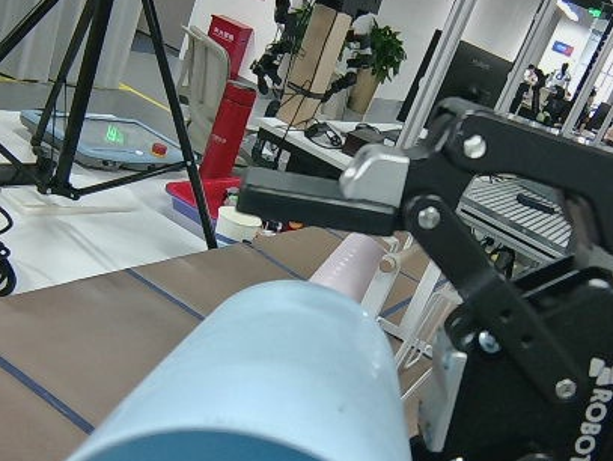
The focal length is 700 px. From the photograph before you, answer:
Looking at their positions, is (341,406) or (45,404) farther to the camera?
(45,404)

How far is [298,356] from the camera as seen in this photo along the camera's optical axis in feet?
0.479

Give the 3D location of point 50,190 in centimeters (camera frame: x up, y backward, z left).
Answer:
(5.9, -109.1, 38.4)

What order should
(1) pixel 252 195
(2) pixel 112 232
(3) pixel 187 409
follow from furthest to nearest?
(2) pixel 112 232 → (1) pixel 252 195 → (3) pixel 187 409

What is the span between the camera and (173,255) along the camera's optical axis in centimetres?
113.1

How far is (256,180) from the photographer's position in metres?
0.163

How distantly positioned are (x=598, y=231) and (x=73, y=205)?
1.085 meters

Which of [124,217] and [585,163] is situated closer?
[585,163]

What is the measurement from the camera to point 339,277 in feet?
2.450

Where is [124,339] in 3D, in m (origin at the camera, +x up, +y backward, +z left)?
(-0.112, -0.726, 0.185)

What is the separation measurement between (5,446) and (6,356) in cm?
11.7

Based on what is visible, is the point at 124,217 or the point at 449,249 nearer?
the point at 449,249

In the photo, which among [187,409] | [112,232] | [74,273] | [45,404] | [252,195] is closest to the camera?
[187,409]

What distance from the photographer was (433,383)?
0.629 feet

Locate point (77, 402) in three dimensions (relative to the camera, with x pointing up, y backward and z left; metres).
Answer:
(-0.149, -0.614, 0.196)

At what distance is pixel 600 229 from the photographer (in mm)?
169

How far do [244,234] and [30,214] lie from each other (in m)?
0.318

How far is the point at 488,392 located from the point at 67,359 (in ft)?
1.840

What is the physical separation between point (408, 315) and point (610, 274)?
75.5 cm

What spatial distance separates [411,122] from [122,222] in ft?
1.896

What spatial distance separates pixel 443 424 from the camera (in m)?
0.181

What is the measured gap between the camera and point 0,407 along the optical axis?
57.8 cm

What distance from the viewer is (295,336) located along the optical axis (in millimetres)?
157
